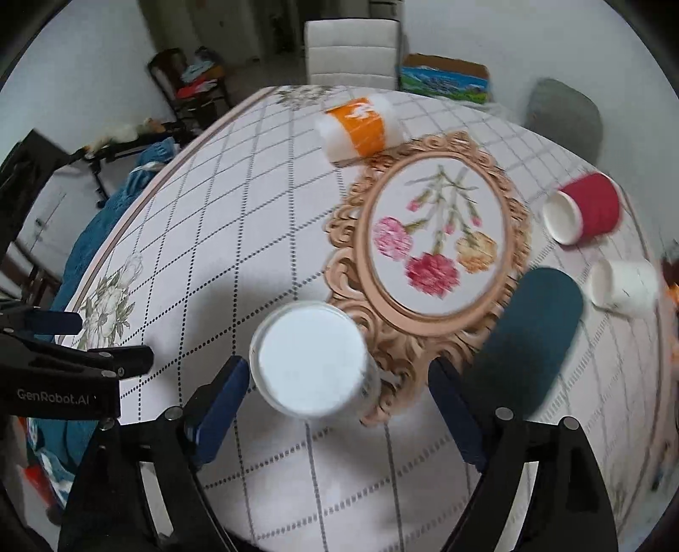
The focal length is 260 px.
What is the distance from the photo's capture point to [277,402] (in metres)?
0.10

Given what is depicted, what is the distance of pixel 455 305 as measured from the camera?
20.5 centimetres

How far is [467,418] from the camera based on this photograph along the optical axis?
7.0 cm

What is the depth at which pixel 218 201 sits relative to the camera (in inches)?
11.11

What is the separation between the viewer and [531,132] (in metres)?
0.33

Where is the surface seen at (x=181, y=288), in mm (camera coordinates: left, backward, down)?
(158, -233, 1)

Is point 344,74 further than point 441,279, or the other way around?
point 344,74

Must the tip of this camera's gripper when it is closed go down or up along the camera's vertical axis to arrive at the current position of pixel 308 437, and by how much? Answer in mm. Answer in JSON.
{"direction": "down", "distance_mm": 73}

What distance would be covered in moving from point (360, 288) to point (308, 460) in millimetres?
144

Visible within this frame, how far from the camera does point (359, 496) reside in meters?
0.14

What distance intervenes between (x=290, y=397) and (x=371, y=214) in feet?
0.66

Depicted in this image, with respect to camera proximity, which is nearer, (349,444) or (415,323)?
(349,444)

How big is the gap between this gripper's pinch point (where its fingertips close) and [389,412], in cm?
7.9

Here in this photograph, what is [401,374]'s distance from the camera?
0.18 meters

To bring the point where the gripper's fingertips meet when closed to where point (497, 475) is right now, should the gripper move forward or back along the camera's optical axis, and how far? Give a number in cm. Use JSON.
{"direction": "back", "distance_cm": 8.7}

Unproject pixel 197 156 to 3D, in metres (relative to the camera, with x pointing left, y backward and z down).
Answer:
(0.226, -0.341, -0.210)

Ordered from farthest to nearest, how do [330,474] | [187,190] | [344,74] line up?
[344,74] → [187,190] → [330,474]

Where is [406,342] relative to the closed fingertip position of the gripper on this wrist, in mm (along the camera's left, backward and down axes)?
(-52, -66, 6)

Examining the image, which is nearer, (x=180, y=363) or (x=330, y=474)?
(x=330, y=474)

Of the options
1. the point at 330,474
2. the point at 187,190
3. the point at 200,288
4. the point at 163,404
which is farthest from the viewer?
the point at 187,190

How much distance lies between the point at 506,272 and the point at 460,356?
0.10 m

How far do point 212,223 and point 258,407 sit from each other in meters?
0.20

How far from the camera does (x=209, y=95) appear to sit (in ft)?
4.67

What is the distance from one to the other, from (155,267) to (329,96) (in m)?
0.41

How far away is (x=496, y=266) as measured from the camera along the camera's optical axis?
217mm

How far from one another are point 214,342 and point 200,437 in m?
0.15

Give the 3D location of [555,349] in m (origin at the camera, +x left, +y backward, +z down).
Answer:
(-0.142, -0.123, 0.040)
